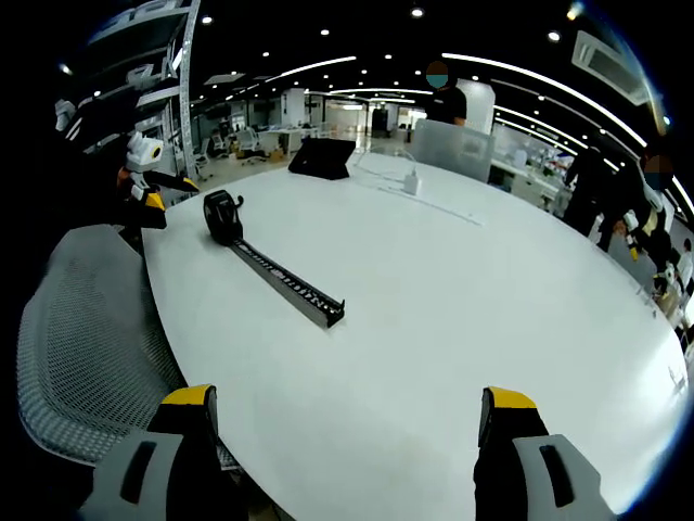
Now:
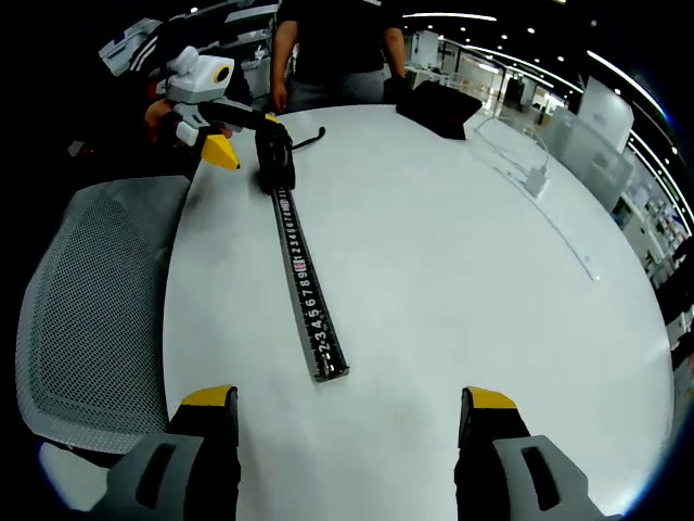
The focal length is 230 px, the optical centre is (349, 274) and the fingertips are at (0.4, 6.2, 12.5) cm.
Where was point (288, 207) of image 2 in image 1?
[248, 249]
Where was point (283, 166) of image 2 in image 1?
[233, 222]
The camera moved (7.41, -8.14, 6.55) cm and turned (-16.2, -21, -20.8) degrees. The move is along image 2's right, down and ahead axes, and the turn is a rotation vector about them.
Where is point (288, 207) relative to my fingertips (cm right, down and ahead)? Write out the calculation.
Match in image 1: (248, 249)
Lens distortion: too large to triangulate
Estimated depth: about 25.6 cm
Right of the camera: about -7.2 cm
Down from the camera: about -7.9 cm
From the fingertips = (right, down, depth) - fingertips = (-7.2, -7.9, 25.6) - (0.4, 6.2, 12.5) = (-7.6, -14.1, 13.1) cm
Is that point where the fingertips would close? no
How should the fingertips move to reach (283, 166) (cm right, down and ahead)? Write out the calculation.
Match in image 1: (233, 222)
Lens distortion: too large to triangulate
Estimated depth: about 26.9 cm
Right of the camera: about -8.7 cm
Down from the camera: about -14.2 cm
From the fingertips = (right, down, depth) - fingertips = (-8.7, -14.2, 26.9) - (0.4, 6.2, 12.5) = (-9.1, -20.4, 14.4) cm
Is that point where the fingertips would close? no
